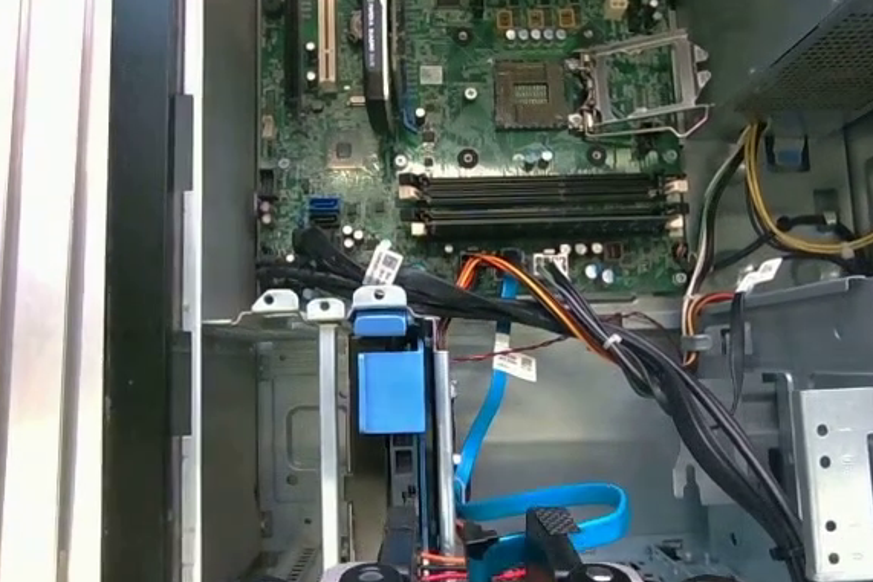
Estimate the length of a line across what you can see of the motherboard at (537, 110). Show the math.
Real size ≈ 25.3 cm
Edges: (260, 107), (705, 112)
Apparent size = √((705 - 260)² + (112 - 107)²) = 445 px
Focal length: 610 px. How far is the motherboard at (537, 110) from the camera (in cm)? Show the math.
Depth = focal length · real size / apparent size = 610 · 25.3 / 445 = 34.7 cm
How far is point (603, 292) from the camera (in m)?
0.351
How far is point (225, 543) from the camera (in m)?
0.268
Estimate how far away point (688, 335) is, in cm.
32.3
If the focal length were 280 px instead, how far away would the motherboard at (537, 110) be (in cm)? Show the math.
Depth = focal length · real size / apparent size = 280 · 25.3 / 445 = 15.9 cm
